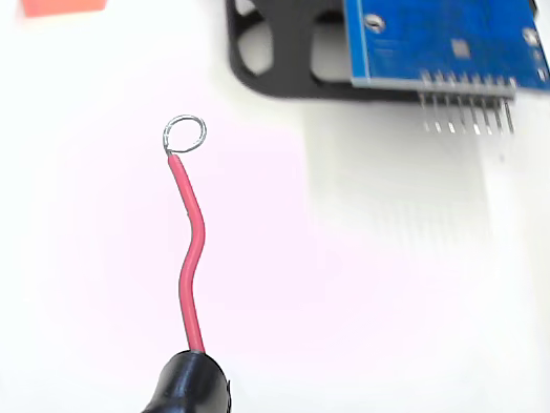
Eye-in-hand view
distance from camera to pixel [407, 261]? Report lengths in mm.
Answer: about 328 millimeters
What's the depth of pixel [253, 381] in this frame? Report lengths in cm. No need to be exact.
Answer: about 30 centimeters
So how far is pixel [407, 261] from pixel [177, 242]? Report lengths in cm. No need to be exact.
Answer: about 11 centimeters
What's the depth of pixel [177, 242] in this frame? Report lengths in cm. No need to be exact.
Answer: about 33 centimeters
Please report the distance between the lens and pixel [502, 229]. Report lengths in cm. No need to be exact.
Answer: about 34 centimeters
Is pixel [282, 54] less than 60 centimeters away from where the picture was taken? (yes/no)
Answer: yes
